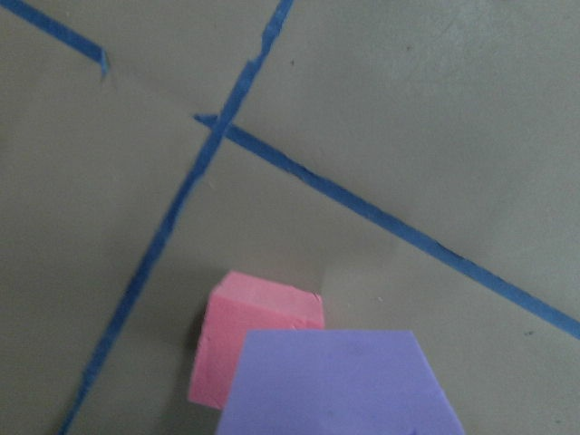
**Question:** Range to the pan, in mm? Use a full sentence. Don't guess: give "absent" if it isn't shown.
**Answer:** absent

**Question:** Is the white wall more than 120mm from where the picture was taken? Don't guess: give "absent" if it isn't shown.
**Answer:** absent

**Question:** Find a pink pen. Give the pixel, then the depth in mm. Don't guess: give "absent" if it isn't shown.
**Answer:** absent

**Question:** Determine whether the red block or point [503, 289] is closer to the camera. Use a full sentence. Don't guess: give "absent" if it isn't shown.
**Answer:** Looking at the red block and point [503, 289], what sits nearer the lens is the red block.

